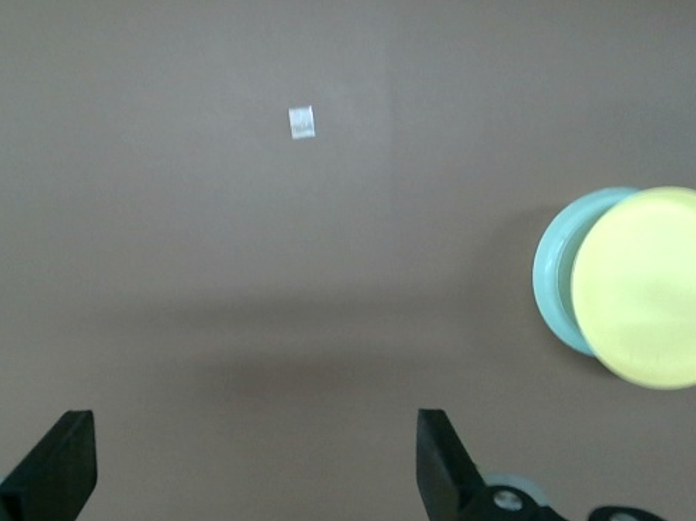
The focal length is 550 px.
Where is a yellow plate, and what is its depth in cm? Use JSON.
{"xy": [654, 276], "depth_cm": 47.1}
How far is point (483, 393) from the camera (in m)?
0.578
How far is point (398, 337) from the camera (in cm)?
57.5
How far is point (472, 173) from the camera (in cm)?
56.5
